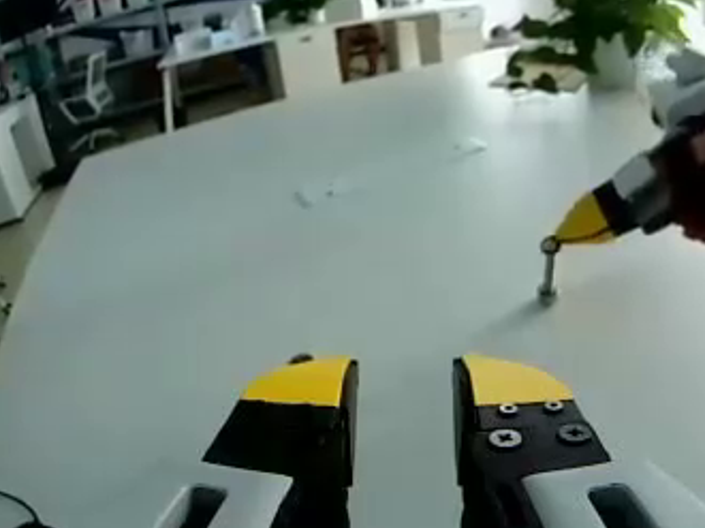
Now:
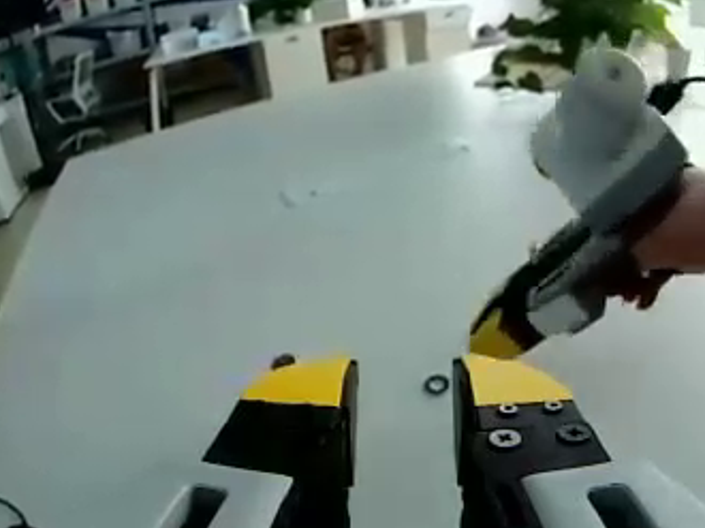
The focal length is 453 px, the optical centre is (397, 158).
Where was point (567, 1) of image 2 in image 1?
[581, 1]
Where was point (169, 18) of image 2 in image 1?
[182, 18]
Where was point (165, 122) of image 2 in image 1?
[178, 123]
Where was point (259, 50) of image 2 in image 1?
[272, 50]
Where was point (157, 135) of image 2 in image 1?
[170, 135]
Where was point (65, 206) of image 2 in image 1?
[78, 206]
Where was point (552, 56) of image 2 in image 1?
[566, 57]
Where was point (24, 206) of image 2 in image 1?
[37, 205]
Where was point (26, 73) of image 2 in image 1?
[39, 73]
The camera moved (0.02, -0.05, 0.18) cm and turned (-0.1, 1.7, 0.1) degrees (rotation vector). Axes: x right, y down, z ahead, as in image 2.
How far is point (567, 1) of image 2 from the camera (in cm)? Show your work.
Same point in image 1: (581, 1)
Lens distortion: too large to triangulate
Depth by eye ~ 88.1 cm
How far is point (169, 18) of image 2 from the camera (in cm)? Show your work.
Same point in image 1: (182, 18)
Lens distortion: too large to triangulate
Depth by eye ~ 481.7 cm
